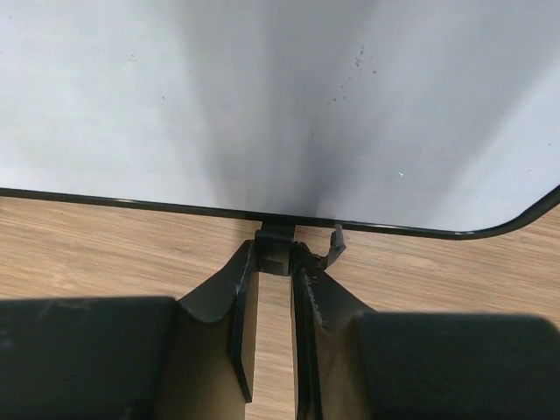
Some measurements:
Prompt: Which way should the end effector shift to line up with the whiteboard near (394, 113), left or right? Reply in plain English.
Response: My answer: right.

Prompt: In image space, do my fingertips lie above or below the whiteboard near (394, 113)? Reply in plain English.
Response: The fingertips appear below the whiteboard near (394, 113) in the camera image.

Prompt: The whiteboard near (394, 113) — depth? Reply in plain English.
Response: About 0.081 meters from the camera.

